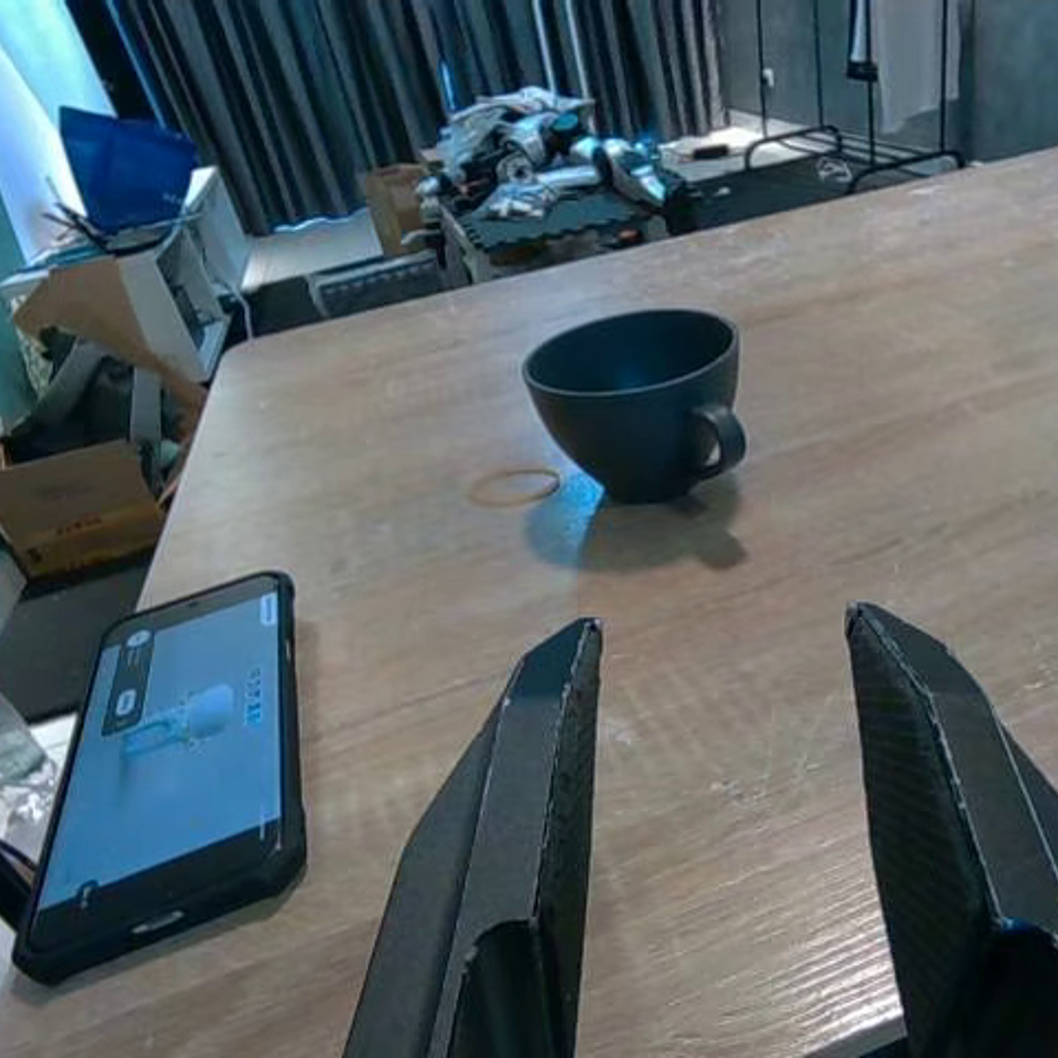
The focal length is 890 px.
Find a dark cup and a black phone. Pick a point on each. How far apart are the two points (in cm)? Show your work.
Dark cup: at (629, 402), depth ≈ 35.2 cm
Black phone: at (164, 761), depth ≈ 28.8 cm
Offset across the image ≈ 19.5 cm
Depth offset = 35.2 - 28.8 = 6.4 cm
Distance = √(offset across the image² + depth offset²) = √(19.5² + 6.4²) = 20.5 cm
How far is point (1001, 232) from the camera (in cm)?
65.8
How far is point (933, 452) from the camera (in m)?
0.40
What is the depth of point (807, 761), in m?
0.27
